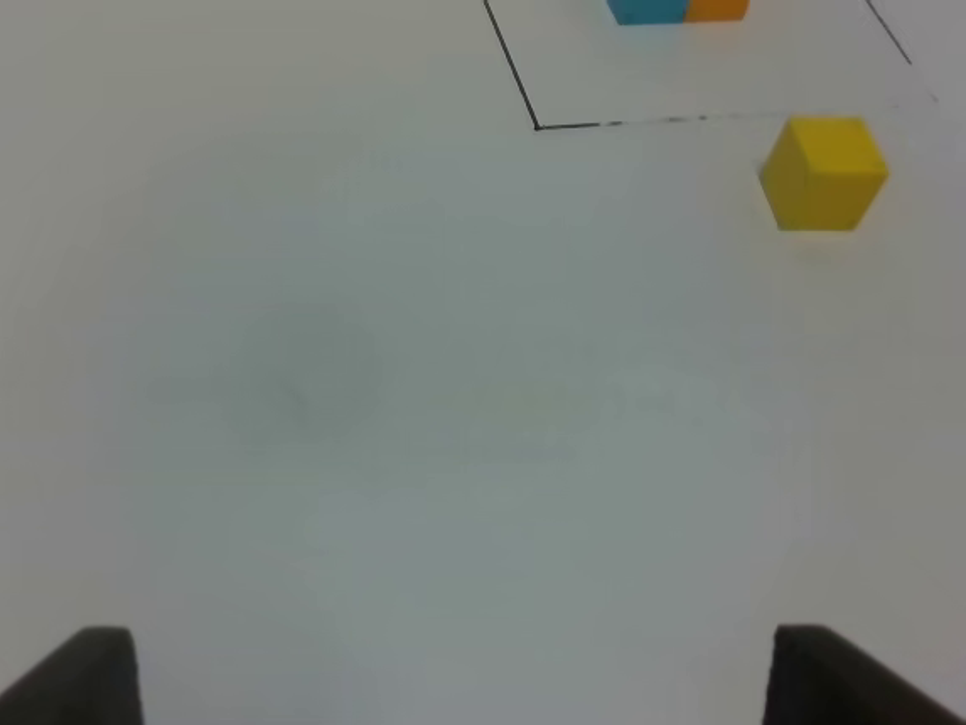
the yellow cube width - 5.9 centimetres
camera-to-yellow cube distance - 48.0 centimetres
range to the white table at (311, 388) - 41.3 centimetres
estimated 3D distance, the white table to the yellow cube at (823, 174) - 26.1 centimetres
